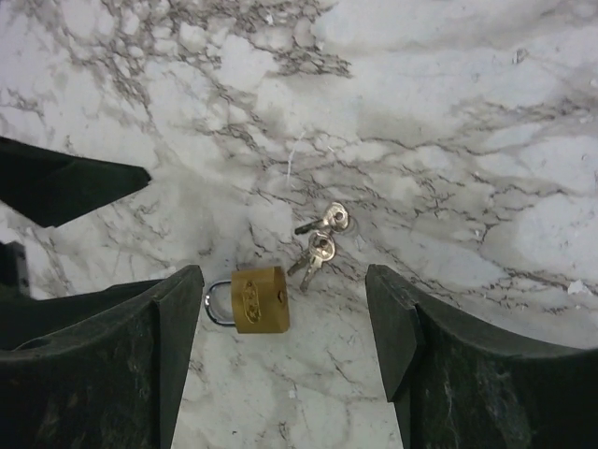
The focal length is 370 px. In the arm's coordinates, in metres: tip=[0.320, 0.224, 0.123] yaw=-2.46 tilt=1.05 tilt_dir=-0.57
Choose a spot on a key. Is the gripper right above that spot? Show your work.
Key: at (334, 219)
Where the gripper would land: (366, 266)
Error right in the picture ≈ -0.021 m
Error up in the picture ≈ 0.033 m
Picture right, in the arm's axes = (cos(yaw), sin(yaw)) = (cos(-2.46), sin(-2.46)) = (-0.777, -0.630)
Picture up, in the arm's axes = (-sin(yaw), cos(yaw)) = (0.630, -0.777)
Move = error right × picture right + error up × picture up = -0.021 × (-0.777, -0.630) + 0.033 × (0.630, -0.777) = (0.037, -0.012) m
Goal = tip + move = (0.320, 0.224) + (0.037, -0.012) = (0.357, 0.212) m
Length of the move = √(0.037² + (-0.012)²) = 0.039 m
Lined up (within 0.02 m)? 0.039 ≥ 0.02, so no
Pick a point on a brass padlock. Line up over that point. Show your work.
Brass padlock: at (258, 290)
Where the gripper would land: (366, 266)
Error right in the picture ≈ -0.076 m
Error up in the picture ≈ -0.017 m
Picture right, in the arm's axes = (cos(yaw), sin(yaw)) = (cos(-2.46), sin(-2.46)) = (-0.777, -0.630)
Picture up, in the arm's axes = (-sin(yaw), cos(yaw)) = (0.630, -0.777)
Move = error right × picture right + error up × picture up = -0.076 × (-0.777, -0.630) + (-0.017) × (0.630, -0.777) = (0.048, 0.061) m
Goal = tip + move = (0.320, 0.224) + (0.048, 0.061) = (0.368, 0.285) m
Length of the move = √(0.048² + 0.061²) = 0.078 m
Already lined up (within 0.02 m)? 0.078 ≥ 0.02, so no
